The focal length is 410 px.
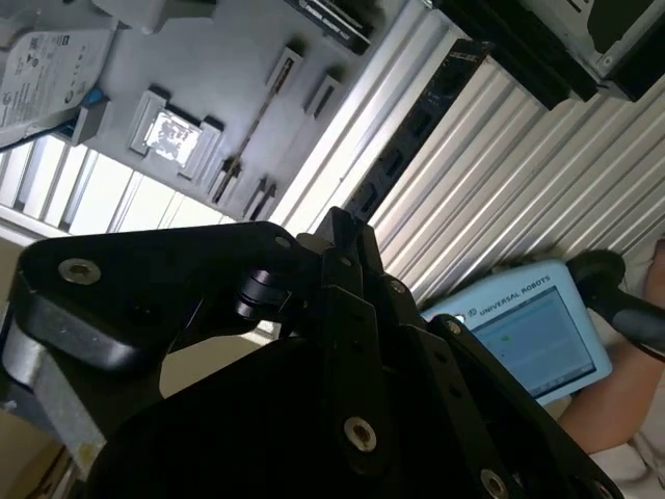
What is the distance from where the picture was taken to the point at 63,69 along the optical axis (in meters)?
0.258

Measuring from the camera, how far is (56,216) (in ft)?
1.256

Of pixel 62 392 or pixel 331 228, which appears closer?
pixel 62 392

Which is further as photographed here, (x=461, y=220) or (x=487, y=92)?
(x=461, y=220)

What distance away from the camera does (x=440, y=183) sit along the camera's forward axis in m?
0.395

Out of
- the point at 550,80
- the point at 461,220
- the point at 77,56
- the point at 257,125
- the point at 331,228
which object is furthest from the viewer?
the point at 461,220

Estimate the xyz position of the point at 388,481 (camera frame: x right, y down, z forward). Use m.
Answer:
(0.008, 0.034, 0.059)

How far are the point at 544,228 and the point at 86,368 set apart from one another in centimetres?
45.1

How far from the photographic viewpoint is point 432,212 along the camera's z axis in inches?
16.22

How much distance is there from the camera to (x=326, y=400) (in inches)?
2.54

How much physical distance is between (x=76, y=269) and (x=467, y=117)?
35.8 centimetres

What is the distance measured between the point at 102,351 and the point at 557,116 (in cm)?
41.4

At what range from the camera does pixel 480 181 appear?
1.305 feet

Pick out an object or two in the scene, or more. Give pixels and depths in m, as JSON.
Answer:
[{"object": "teach pendant", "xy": [531, 333], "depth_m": 0.462}]

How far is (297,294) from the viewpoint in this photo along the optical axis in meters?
0.109

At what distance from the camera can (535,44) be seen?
198 mm

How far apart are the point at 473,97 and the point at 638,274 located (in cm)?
54.5

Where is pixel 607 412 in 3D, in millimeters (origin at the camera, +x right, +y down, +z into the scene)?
(424, 251, 626)
